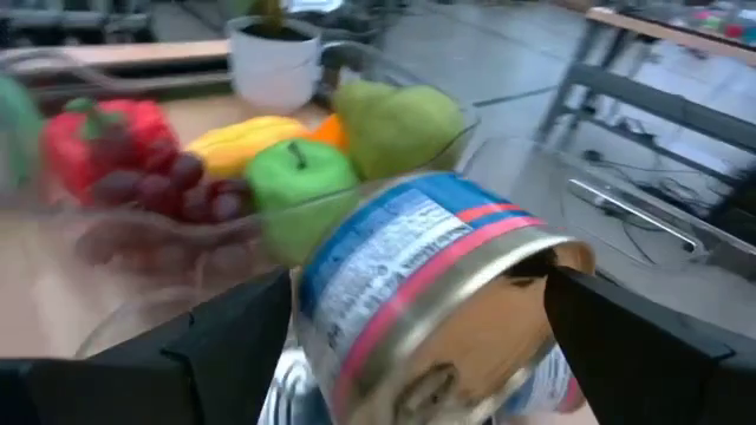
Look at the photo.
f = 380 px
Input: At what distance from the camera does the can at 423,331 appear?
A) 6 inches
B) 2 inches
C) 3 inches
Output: C)
